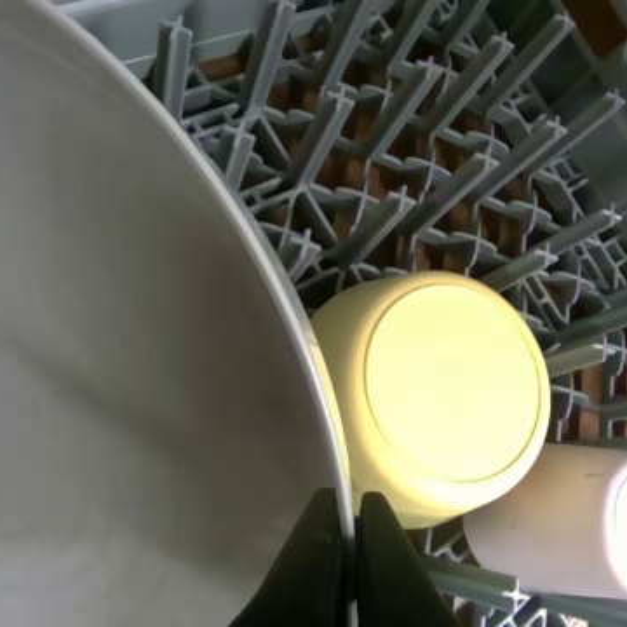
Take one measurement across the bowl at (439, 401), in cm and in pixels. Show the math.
Actual size ≈ 9.8 cm
Opposite edges: (414, 275), (467, 511)
Apparent size = sqrt((467 - 414)^2 + (511 - 275)^2) = 242 px
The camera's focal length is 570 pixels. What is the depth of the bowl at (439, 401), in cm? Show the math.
Distance = focal length * actual size / apparent size = 570 * 9.8 / 242 = 23.1 cm
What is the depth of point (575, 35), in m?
0.373
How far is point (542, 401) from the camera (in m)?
0.244
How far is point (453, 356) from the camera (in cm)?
23.5
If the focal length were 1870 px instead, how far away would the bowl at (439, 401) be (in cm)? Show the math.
Distance = focal length * actual size / apparent size = 1870 * 9.8 / 242 = 75.7 cm
